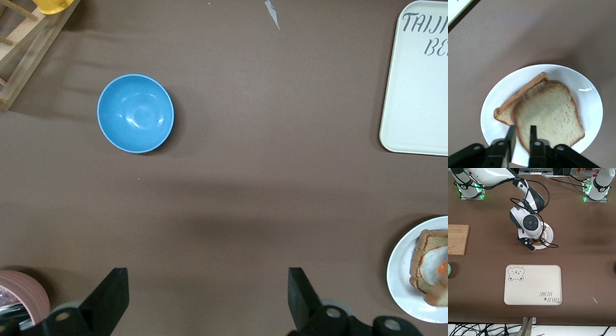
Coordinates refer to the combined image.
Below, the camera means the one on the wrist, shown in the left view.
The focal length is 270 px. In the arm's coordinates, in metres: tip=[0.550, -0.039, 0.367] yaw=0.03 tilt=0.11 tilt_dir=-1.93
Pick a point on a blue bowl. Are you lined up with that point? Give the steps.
Blue bowl: at (135, 113)
Spot straight below the gripper: (228, 168)
Gap right in the picture ≈ -0.172 m
Gap up in the picture ≈ 0.107 m
Picture right, in the arm's axes = (cos(yaw), sin(yaw)) = (cos(0.03), sin(0.03)) = (1.000, 0.030)
Picture up, in the arm's axes = (-sin(yaw), cos(yaw)) = (-0.030, 1.000)
Move = gap right × picture right + gap up × picture up = -0.172 × (1.000, 0.030) + 0.107 × (-0.030, 1.000) = (-0.175, 0.102) m
Goal = tip + move = (0.550, -0.039) + (-0.175, 0.102) = (0.375, 0.063) m
Length of the move = √((-0.175)² + 0.102²) = 0.203 m
Lined up (within 0.02 m)? 0.203 ≥ 0.02, so no
